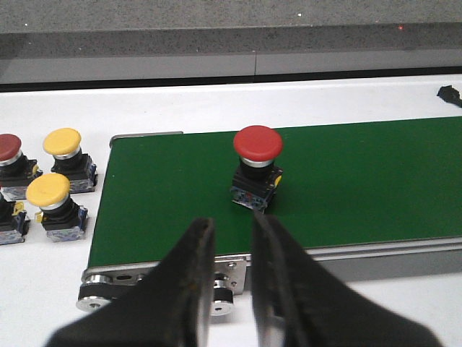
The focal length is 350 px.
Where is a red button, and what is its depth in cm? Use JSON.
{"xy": [257, 142], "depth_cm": 27.7}
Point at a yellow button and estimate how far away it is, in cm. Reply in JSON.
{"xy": [61, 141], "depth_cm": 37.2}
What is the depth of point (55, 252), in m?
0.364
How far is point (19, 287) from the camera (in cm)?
33.9
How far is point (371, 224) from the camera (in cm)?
31.0
